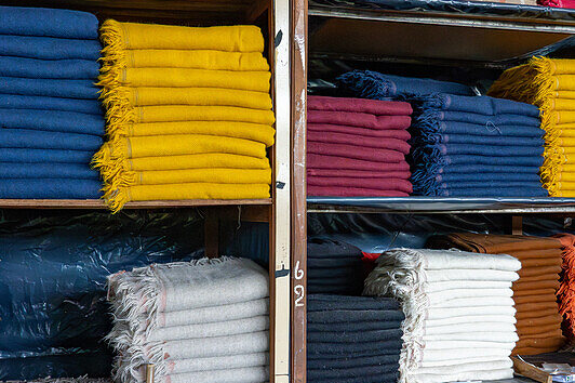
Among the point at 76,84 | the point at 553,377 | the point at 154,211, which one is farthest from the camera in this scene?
the point at 154,211

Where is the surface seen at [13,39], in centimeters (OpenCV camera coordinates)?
(-70, -38, 183)

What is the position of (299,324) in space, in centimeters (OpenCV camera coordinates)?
(4, 38, 198)

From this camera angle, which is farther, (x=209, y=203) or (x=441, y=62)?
(x=441, y=62)

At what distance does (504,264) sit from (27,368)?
168cm

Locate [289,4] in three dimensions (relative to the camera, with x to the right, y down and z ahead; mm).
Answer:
(6, -515, 1984)

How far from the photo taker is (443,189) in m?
2.26

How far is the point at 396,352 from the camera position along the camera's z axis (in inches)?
85.9

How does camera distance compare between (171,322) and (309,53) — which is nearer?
(171,322)

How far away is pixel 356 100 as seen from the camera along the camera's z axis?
2.21 metres

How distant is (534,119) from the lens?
7.76ft

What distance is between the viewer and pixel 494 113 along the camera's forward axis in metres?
2.31

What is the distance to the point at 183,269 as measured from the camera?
210cm

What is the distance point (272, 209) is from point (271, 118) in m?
0.25

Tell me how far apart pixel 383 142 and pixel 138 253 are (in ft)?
3.44

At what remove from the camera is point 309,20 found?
238cm

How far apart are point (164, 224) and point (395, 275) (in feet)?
3.10

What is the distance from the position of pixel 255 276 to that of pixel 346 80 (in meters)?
0.81

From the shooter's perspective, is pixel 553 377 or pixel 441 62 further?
pixel 441 62

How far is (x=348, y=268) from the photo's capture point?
238 cm

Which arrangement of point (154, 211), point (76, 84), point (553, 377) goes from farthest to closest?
point (154, 211) → point (553, 377) → point (76, 84)

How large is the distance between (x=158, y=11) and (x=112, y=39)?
0.43 metres

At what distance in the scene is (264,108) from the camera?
197 cm
